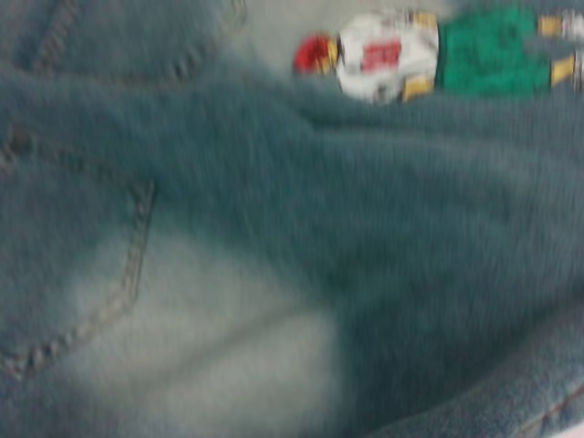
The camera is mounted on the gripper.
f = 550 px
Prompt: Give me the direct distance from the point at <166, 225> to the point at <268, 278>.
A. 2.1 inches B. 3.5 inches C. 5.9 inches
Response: A

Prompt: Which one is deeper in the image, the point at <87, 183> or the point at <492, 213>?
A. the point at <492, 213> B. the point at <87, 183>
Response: B

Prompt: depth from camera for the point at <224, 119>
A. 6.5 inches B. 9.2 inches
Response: B

